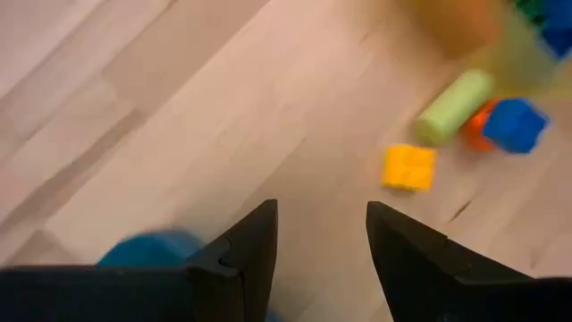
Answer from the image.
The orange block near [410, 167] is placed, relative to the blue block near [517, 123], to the left in this shot.
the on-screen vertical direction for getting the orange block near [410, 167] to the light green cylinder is up
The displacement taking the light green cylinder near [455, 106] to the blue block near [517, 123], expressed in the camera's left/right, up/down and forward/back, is 4.1 cm right, 1.4 cm down and 0.9 cm back.
